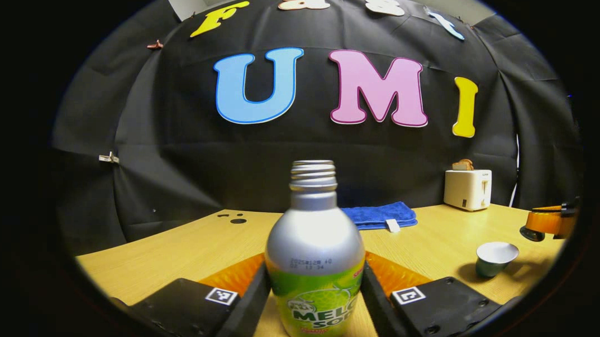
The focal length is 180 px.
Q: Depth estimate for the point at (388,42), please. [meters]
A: 0.443 m, roughly.
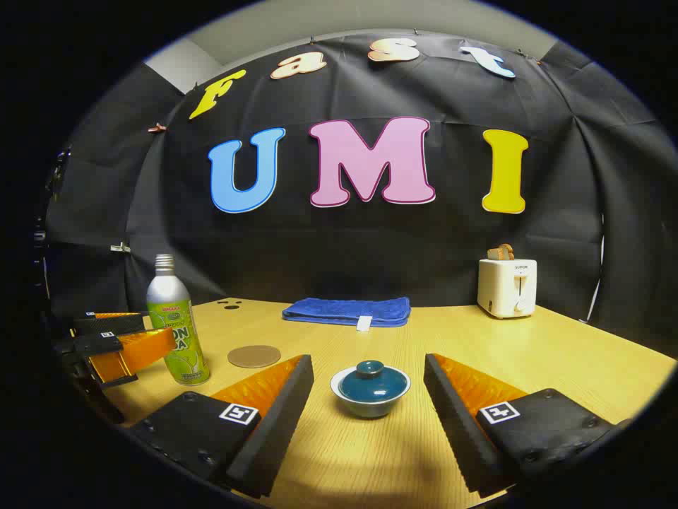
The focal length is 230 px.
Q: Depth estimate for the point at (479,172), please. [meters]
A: 0.562 m, roughly.
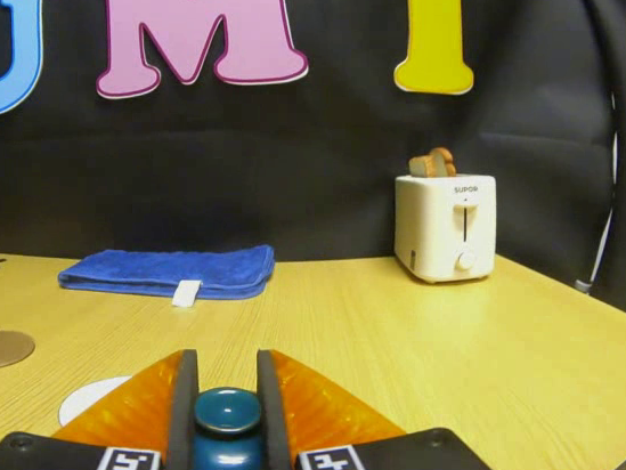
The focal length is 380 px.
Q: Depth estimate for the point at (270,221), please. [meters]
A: 0.701 m, roughly.
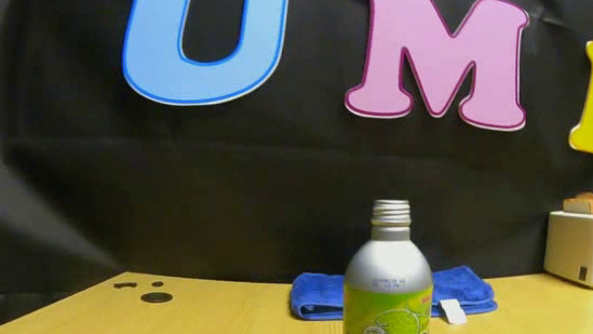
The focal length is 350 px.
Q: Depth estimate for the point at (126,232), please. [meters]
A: 0.588 m, roughly.
